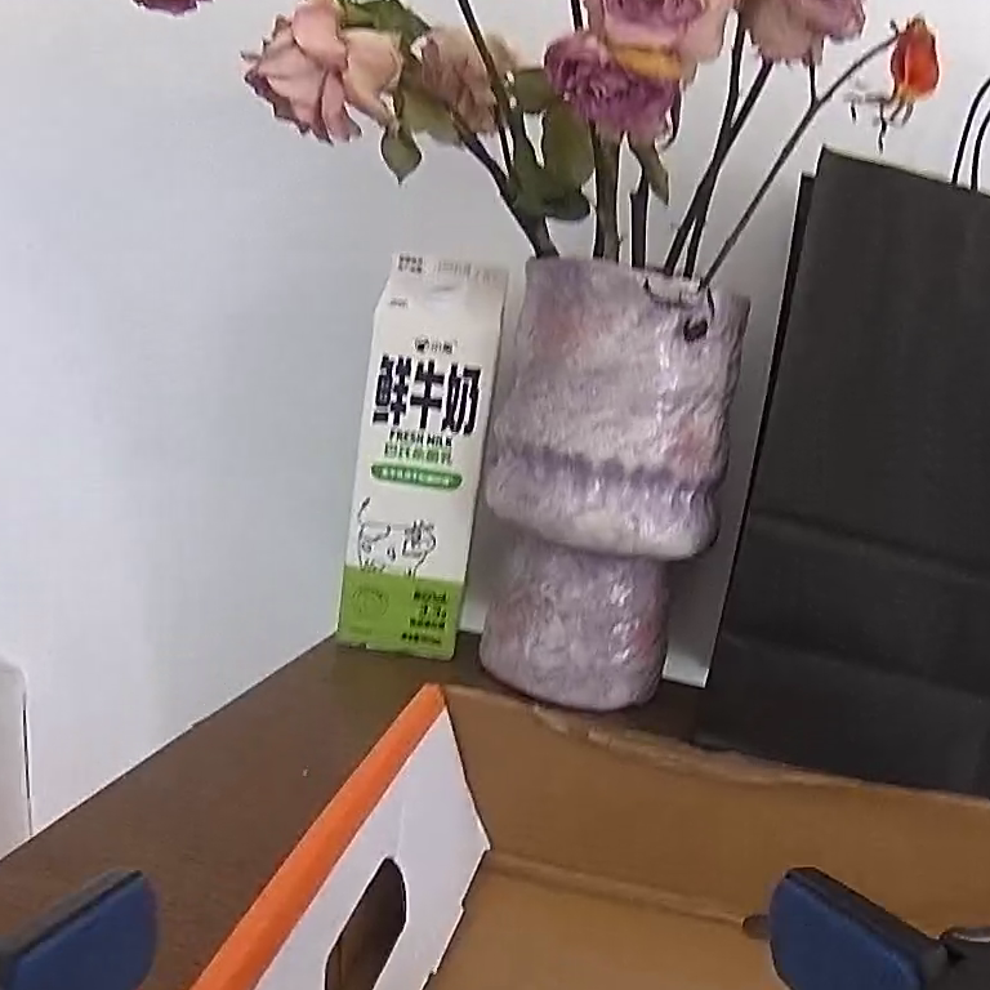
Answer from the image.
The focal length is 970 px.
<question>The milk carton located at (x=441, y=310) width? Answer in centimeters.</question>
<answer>roughly 6.9 centimeters</answer>
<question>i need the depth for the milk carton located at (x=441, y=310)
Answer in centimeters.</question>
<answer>Approximately 51.6 centimeters.</answer>
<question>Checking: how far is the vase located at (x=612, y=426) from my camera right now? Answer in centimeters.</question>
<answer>It's about 47.0 centimeters away.</answer>
